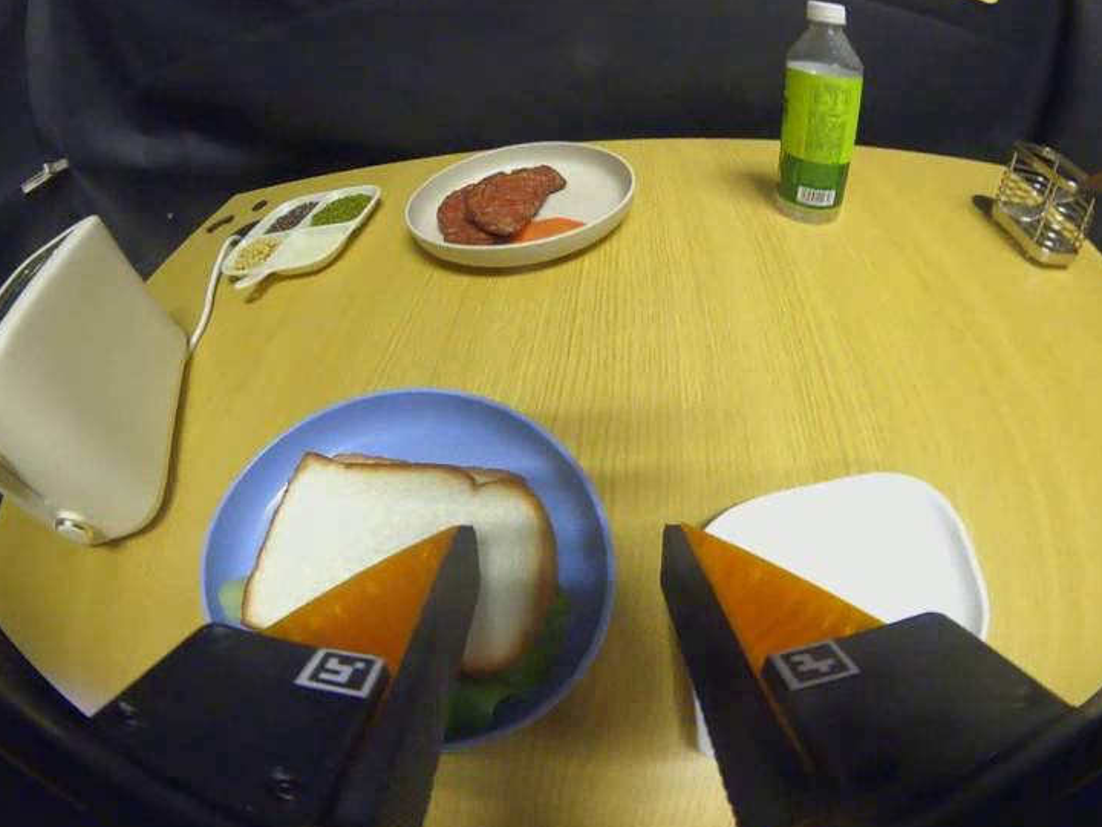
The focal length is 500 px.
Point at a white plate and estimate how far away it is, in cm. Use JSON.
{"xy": [588, 192], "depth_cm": 44.5}
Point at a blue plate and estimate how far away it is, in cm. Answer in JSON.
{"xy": [377, 421], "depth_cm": 25.8}
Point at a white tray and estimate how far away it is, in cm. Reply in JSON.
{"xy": [879, 545], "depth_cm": 18.4}
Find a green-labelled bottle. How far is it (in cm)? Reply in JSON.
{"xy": [819, 115], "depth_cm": 31.0}
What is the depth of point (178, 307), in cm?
40.7
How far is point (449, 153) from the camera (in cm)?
60.5
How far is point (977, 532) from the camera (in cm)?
17.6
